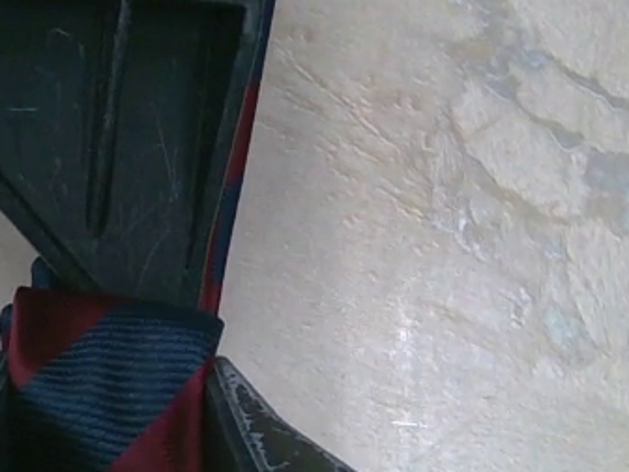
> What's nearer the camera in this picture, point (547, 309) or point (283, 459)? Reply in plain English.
Closer: point (283, 459)
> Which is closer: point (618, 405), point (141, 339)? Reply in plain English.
Going with point (141, 339).
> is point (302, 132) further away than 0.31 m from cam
no
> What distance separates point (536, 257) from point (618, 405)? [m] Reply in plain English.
Roughly 0.040 m.
